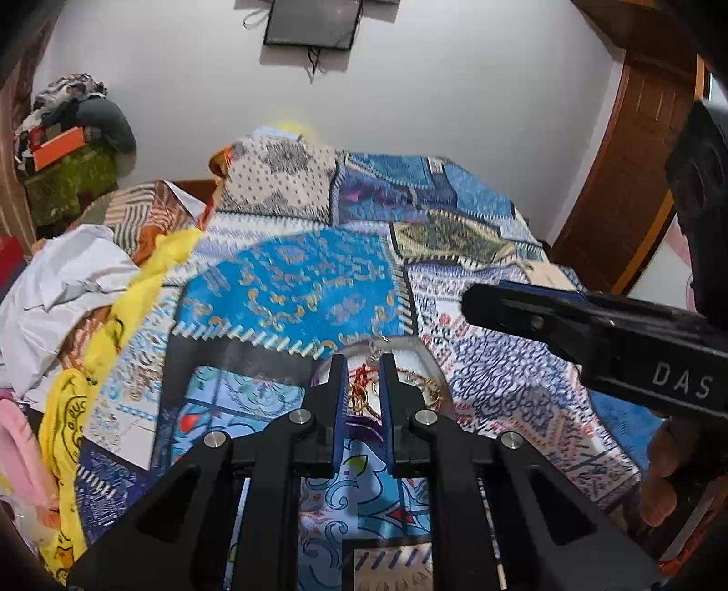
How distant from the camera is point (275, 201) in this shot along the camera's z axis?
0.478 metres

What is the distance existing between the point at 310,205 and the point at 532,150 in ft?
5.546

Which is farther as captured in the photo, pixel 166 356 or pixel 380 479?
pixel 166 356

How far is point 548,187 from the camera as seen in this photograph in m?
1.627

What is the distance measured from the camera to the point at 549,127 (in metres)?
1.286

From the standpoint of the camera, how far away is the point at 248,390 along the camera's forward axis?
0.594 feet

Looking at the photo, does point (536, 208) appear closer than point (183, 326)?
No

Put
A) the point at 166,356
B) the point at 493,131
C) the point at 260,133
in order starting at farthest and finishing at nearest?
the point at 493,131 → the point at 260,133 → the point at 166,356

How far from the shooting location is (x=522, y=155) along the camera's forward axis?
1435 mm

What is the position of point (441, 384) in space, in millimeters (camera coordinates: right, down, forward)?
(57, 68, 195)

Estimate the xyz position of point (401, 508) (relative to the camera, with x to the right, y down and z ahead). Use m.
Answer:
(0.023, 0.138, 0.139)

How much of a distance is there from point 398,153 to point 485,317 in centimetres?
147.1

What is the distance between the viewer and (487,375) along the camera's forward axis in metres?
0.212

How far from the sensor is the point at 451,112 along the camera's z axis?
1.216 m

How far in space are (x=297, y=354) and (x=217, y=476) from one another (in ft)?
0.531

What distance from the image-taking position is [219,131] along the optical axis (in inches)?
42.39

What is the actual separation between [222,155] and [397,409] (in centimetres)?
65.0

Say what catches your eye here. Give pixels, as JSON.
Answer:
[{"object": "wooden door", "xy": [628, 182]}]
